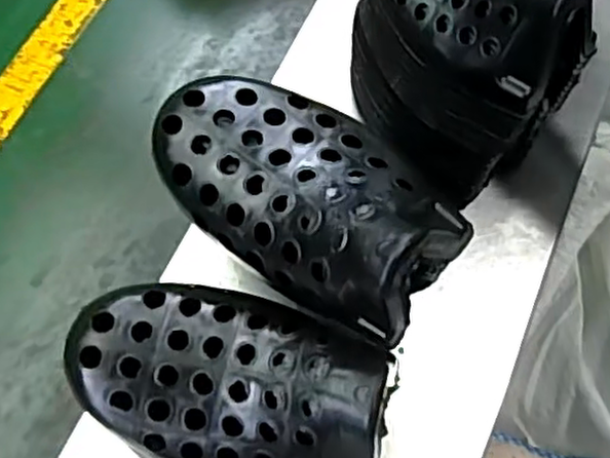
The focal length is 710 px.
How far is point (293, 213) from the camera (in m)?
0.28
